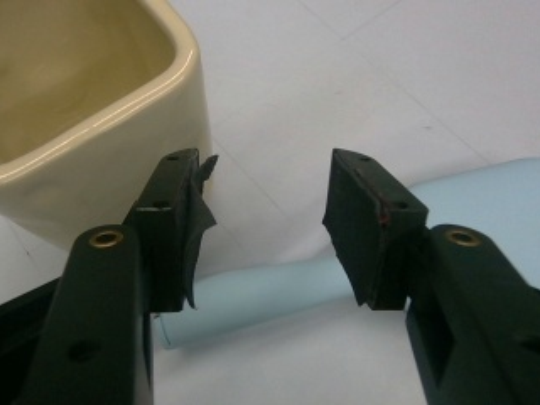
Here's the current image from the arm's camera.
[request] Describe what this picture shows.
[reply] A dark gripper with two open jaws is above a light blue object with a long, narrow handle-like part, next to a cream-coloured glossy container on a white surface.
[request] Which is at a greater distance from the camera, the point at (260, 296) or the spot at pixel (373, 248)? Answer in a sentence.
[reply] I think the point at (260, 296).
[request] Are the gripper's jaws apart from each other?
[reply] Yes, there is a gap between the jaws.
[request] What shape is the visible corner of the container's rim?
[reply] Smoothly rounded
